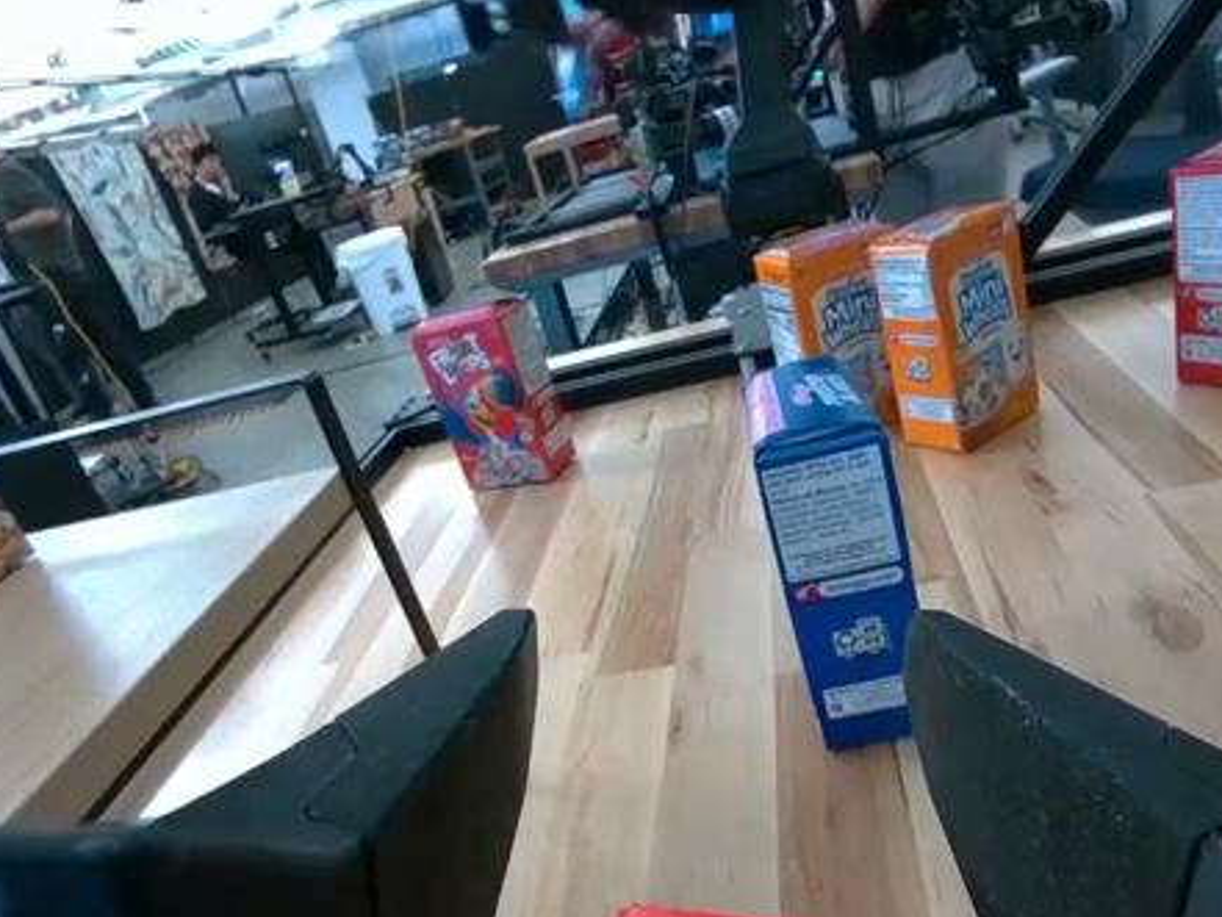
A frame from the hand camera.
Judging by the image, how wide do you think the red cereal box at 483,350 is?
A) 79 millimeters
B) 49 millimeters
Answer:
A
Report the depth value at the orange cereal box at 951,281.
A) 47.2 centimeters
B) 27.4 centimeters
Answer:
A
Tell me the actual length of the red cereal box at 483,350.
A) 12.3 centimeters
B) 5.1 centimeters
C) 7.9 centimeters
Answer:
A
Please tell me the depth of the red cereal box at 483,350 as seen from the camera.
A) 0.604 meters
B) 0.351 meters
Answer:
A
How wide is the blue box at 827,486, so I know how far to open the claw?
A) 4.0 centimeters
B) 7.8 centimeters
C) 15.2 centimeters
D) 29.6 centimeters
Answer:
A
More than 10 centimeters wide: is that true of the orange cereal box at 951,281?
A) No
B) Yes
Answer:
A
